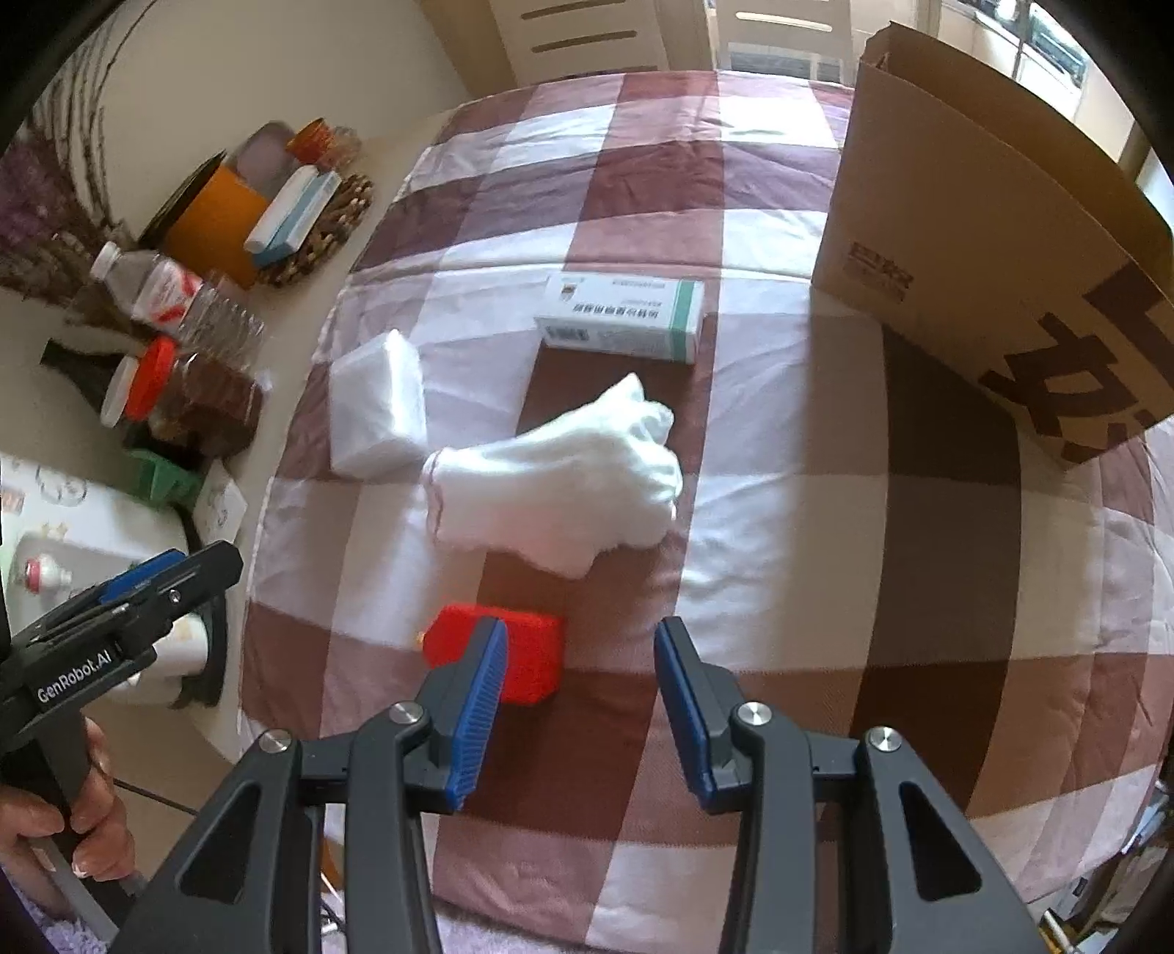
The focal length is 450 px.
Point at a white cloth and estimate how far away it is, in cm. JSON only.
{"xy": [593, 481], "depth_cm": 20.3}
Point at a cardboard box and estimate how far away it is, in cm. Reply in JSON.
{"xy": [642, 316], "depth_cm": 22.4}
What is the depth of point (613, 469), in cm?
20.1
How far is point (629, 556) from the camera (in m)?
0.231
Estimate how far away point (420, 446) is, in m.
0.266
